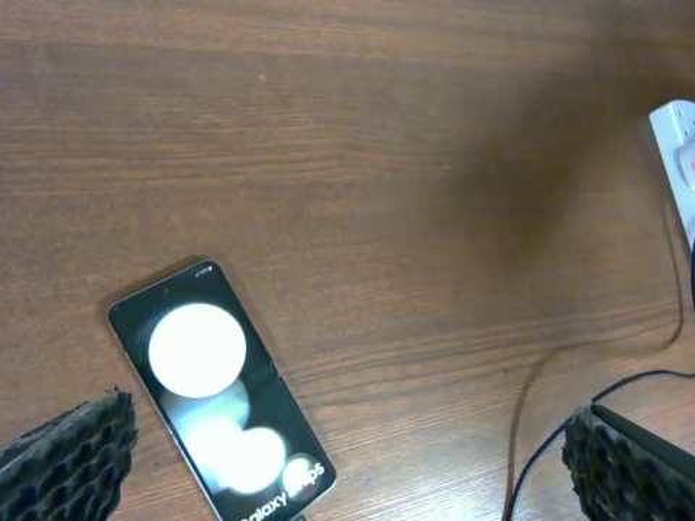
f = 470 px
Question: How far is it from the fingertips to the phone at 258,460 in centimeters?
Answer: The separation between the fingertips and the phone at 258,460 measures 21.6 centimeters.

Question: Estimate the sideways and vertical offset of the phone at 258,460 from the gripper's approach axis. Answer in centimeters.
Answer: The alignment correction needed for the phone at 258,460 in gripper coordinates is 6.1 centimeters left and 16.1 centimeters down.

